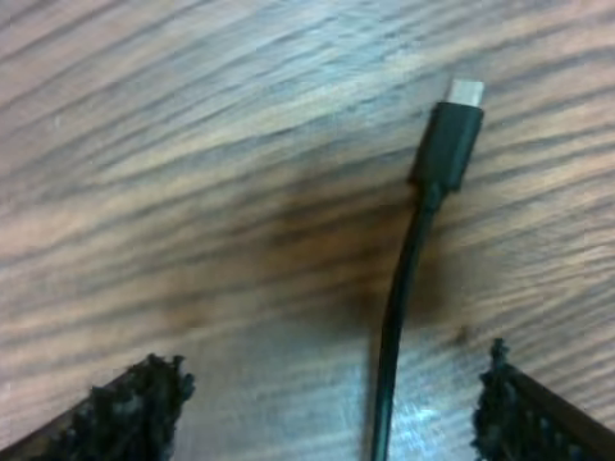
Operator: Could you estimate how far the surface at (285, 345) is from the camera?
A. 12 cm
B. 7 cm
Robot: A
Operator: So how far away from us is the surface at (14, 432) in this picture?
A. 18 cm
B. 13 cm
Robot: B
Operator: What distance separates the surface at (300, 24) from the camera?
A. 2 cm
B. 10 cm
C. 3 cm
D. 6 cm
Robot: B
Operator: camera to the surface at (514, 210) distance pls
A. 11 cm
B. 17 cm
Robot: A
